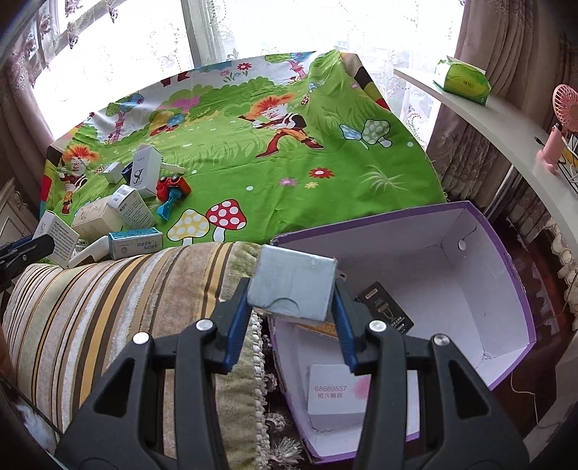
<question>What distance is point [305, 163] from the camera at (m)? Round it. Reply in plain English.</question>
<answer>It's 0.34 metres away.</answer>
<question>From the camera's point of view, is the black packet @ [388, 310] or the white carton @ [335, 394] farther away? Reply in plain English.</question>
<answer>The black packet is the farther one.</answer>
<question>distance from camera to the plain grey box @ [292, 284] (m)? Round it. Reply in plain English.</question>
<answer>Roughly 0.10 metres from the viewpoint.</answer>
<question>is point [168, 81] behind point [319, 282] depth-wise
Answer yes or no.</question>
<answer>Yes.</answer>
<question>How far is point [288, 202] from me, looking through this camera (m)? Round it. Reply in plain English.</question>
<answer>Point [288, 202] sits about 0.28 metres away.</answer>
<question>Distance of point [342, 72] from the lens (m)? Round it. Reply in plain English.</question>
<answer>It's 0.37 metres away.</answer>
